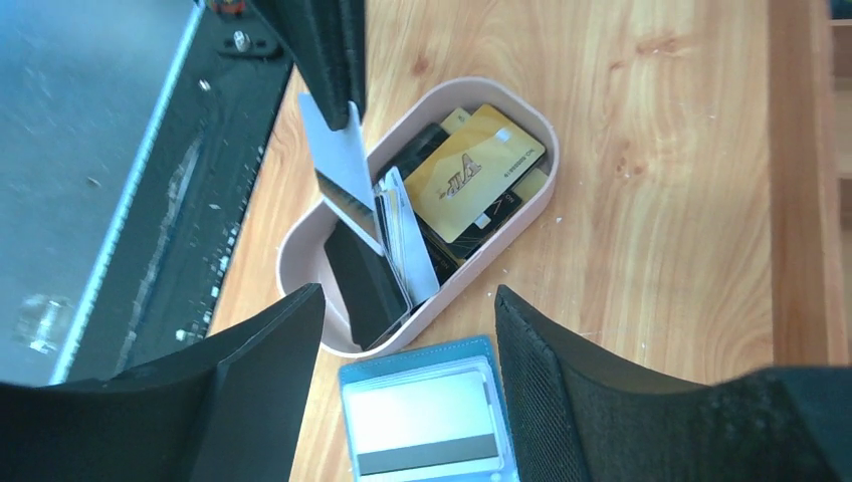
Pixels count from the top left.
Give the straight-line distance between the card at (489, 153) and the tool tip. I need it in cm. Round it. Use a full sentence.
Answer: The separation between the fingertips and the card at (489, 153) measures 16 cm.
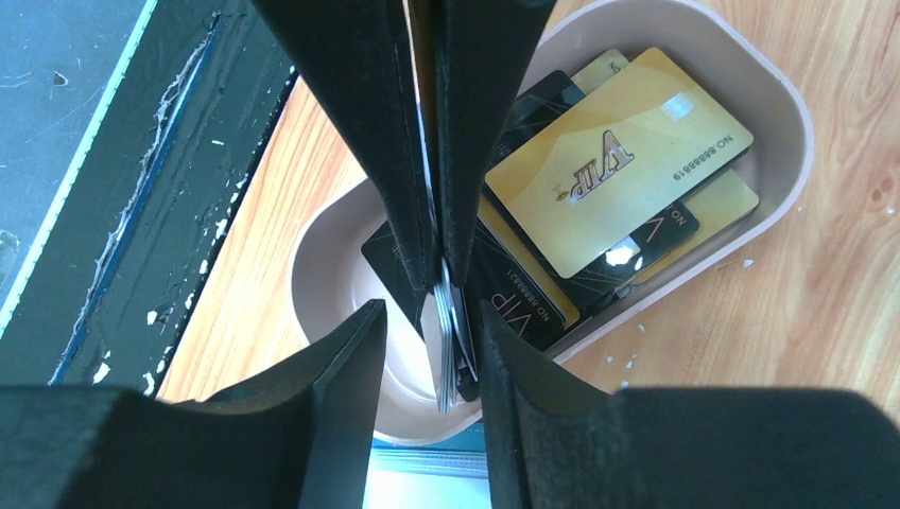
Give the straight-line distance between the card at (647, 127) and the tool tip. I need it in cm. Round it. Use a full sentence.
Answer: The separation between the fingertips and the card at (647, 127) measures 11 cm.
